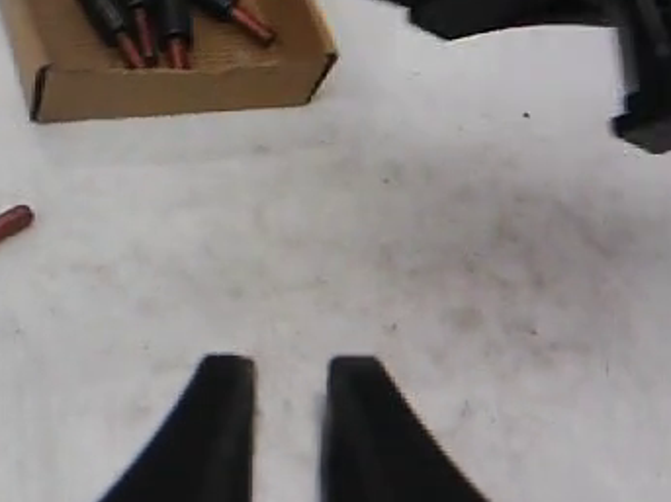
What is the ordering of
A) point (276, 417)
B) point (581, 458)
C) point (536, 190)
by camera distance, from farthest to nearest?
1. point (536, 190)
2. point (581, 458)
3. point (276, 417)

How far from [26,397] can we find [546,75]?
0.37 meters

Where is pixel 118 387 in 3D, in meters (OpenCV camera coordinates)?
(-0.087, 0.055, 0.389)

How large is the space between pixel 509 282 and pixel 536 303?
0.055ft

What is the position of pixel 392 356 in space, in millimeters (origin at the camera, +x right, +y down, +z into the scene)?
(25, 47, 445)

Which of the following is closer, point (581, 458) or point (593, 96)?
point (581, 458)

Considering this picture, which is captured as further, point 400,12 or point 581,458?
point 400,12

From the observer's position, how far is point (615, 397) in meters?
0.48

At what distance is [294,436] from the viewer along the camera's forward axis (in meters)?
0.41

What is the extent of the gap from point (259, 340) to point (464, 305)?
4.31 inches

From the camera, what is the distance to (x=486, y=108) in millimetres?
555

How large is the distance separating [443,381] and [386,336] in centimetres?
3.2

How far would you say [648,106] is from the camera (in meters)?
0.26

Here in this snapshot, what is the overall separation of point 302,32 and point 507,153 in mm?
137

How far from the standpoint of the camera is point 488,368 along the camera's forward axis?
462 mm

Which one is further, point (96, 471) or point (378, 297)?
point (378, 297)

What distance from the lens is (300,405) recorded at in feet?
1.36

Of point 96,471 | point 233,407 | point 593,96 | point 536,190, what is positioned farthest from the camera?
point 593,96

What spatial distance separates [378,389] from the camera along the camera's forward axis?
0.350 ft

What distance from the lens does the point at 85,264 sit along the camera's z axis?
1.347ft

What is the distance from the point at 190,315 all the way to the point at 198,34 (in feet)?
0.55

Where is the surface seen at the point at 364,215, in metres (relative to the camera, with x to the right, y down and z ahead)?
(0.015, -0.018, 0.482)

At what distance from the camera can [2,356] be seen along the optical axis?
377 mm
